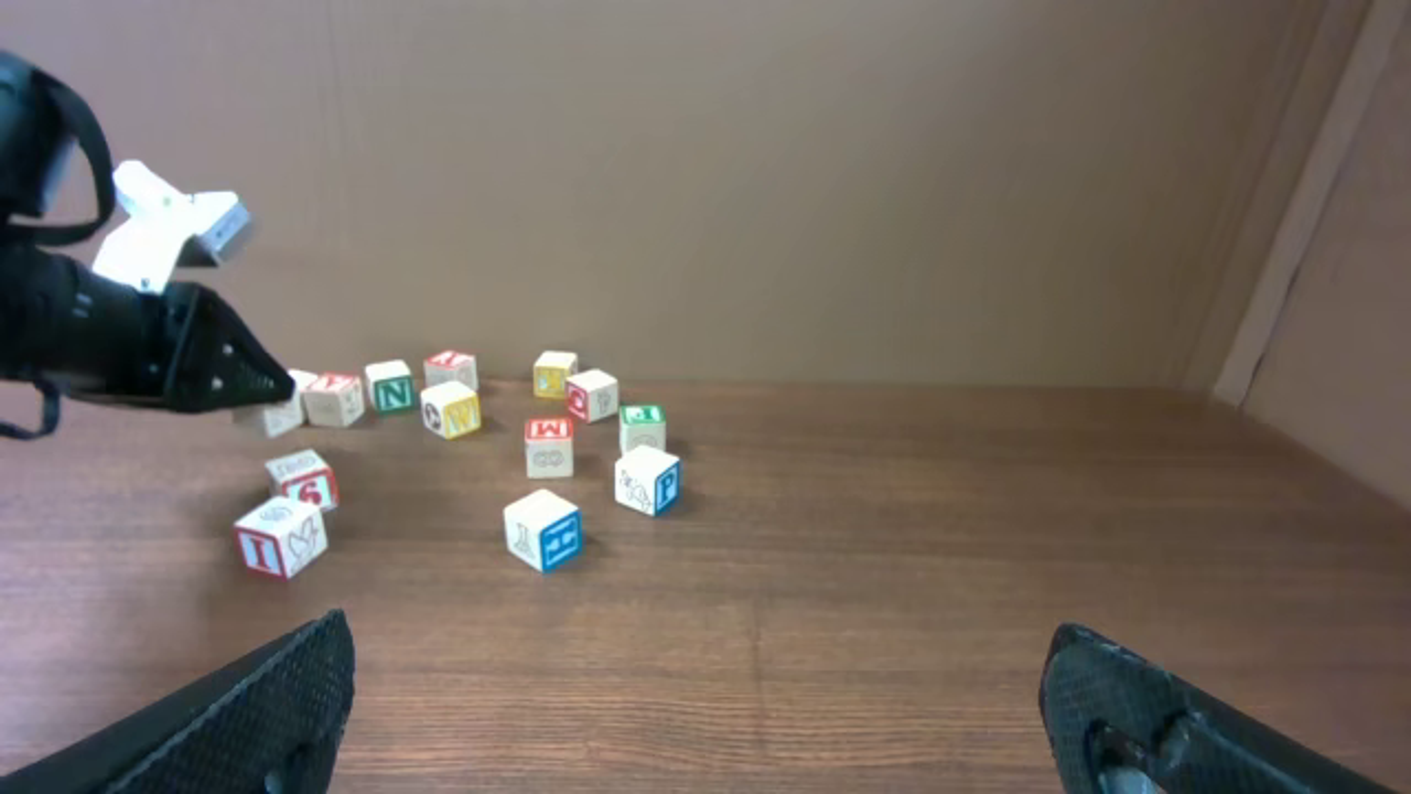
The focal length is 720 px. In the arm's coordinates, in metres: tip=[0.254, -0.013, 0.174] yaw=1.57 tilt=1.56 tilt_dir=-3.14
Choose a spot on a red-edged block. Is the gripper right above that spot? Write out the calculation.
Red-edged block: pixel (541, 428)
Spot straight below the gripper: below the image
Offset right in the image ≈ -0.102 m
Offset up in the image ≈ 0.357 m
Image right, in the arm's axes = (cos(yaw), sin(yaw)) = (cos(1.57), sin(1.57)) = (0.001, 1.000)
Image up, in the arm's axes = (-sin(yaw), cos(yaw)) = (-1.000, 0.001)
Move = offset right × image right + offset up × image up = -0.102 × (0.001, 1.000) + 0.357 × (-1.000, 0.001) = (-0.357, -0.102) m
New position = tip + move = (0.254, -0.013) + (-0.357, -0.102) = (-0.103, -0.115) m
Distance to move = √((-0.357)² + (-0.102)²) = 0.371 m
Lined up (within 0.02 m)? 0.371 ≥ 0.02, so no
